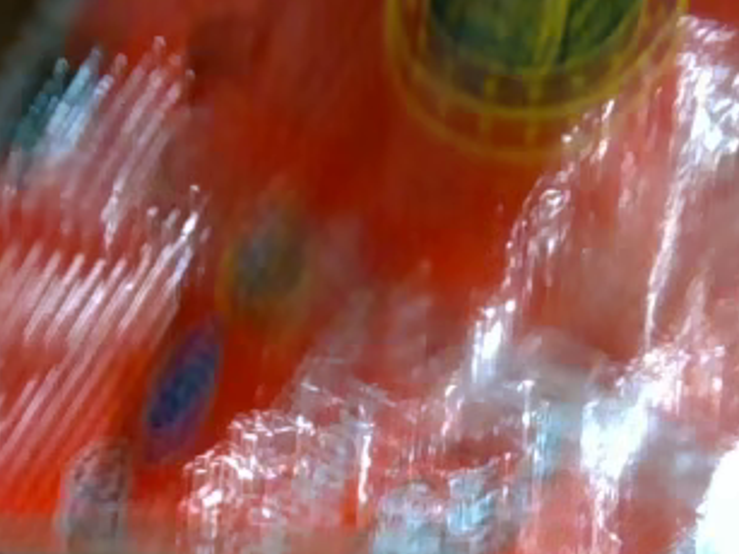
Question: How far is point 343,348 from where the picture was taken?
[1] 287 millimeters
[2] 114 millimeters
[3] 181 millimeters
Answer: 2

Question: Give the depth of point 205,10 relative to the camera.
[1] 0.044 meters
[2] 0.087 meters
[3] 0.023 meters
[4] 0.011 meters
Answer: 2

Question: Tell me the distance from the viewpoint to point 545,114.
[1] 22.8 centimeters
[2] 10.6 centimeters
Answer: 2

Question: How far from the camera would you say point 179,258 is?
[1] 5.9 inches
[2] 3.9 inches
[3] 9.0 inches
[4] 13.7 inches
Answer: 2

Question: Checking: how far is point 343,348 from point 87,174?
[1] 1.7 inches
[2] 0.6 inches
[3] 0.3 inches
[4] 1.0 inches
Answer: 1

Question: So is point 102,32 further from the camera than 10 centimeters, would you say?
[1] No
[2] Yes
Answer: 1

